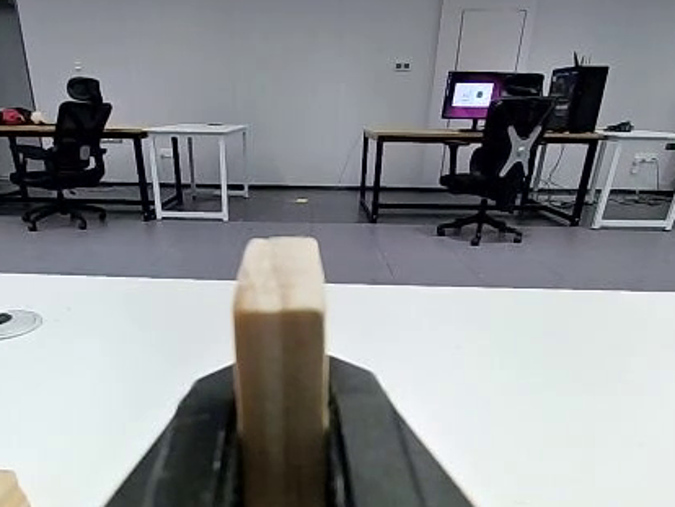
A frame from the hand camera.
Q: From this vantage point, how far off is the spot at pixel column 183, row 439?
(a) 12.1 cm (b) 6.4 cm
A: (b) 6.4 cm
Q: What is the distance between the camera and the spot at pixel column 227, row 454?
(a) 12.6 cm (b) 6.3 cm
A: (b) 6.3 cm
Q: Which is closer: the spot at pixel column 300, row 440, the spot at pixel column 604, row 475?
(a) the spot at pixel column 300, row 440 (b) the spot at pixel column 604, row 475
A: (a) the spot at pixel column 300, row 440
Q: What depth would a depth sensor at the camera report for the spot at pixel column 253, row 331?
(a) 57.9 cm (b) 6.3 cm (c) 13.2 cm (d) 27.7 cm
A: (b) 6.3 cm
